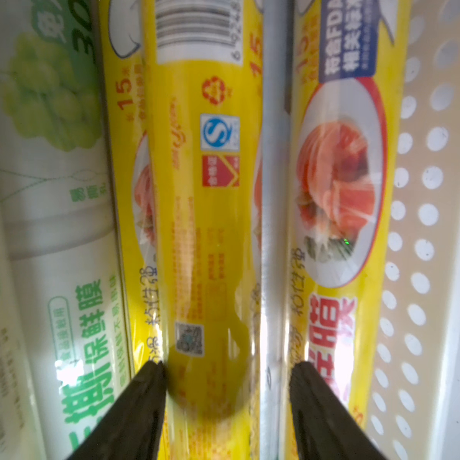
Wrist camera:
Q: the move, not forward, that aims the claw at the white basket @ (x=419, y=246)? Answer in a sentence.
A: Before approaching the white basket @ (x=419, y=246), the arm must first move 88 millimetres to the right and 27 millimetres up.
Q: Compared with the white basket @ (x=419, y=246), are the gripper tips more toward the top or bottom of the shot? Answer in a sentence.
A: The gripper tips are nearer the bottom of the shot than the white basket @ (x=419, y=246).
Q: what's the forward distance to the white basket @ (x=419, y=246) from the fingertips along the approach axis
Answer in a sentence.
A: Moving straight along its axis, the tool tip reaches the level of the white basket @ (x=419, y=246) after 40 millimetres.
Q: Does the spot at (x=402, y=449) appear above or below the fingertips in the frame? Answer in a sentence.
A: In the frame, the spot at (x=402, y=449) is below the fingertips.
